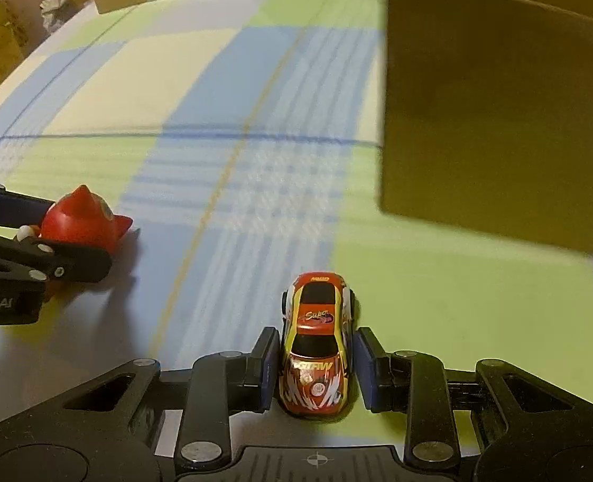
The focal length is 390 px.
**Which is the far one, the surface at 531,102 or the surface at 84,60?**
the surface at 84,60

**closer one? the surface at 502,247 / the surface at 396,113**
the surface at 396,113

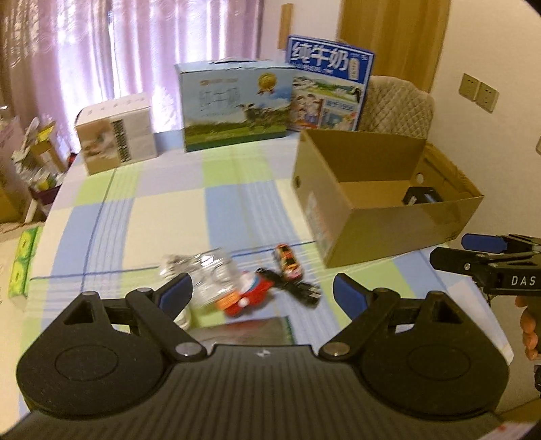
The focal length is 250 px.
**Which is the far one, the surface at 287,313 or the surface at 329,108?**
the surface at 329,108

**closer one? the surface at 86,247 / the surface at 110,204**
the surface at 86,247

